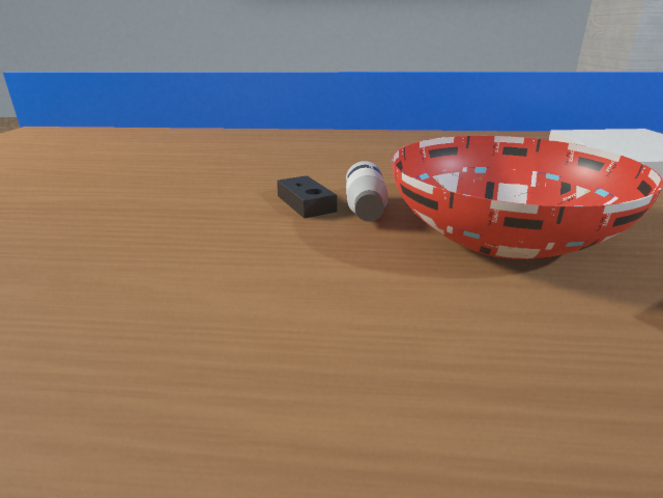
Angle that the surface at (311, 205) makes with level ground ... 90 degrees
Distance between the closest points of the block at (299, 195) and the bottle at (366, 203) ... 1.1 centimeters
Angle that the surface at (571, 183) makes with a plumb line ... 38 degrees
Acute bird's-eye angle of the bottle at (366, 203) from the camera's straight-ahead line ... 1 degree
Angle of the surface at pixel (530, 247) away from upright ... 43 degrees
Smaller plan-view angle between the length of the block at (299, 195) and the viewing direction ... 27 degrees
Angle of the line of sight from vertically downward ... 63 degrees
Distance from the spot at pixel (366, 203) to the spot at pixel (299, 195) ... 8.3 centimeters
